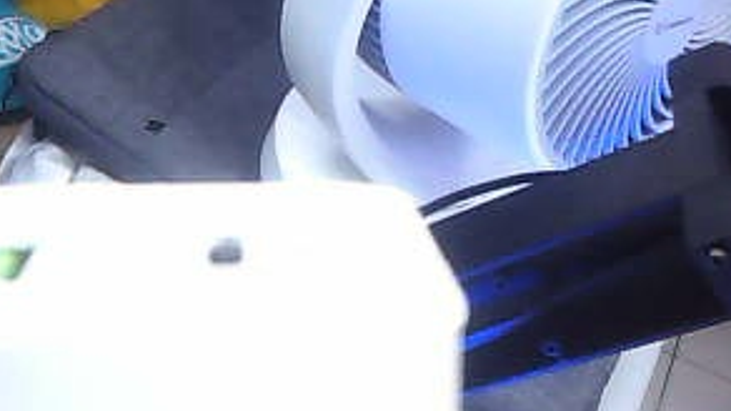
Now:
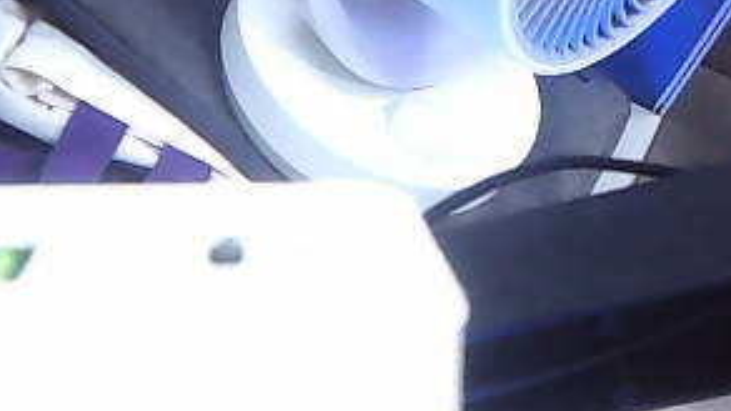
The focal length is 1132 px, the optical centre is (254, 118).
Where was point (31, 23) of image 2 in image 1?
[76, 169]
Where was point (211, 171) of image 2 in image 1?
hidden
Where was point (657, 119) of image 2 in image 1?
hidden
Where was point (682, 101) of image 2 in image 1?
out of view
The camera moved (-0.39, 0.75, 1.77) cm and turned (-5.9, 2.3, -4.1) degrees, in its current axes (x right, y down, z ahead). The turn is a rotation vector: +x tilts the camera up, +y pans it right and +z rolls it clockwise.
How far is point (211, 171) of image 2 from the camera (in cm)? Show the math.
In image 1: hidden, so can't triangulate
Depth by eye ≈ 67.1 cm
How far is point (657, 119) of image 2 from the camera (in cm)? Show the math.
In image 1: hidden, so can't triangulate
Depth by eye ≈ 88.0 cm
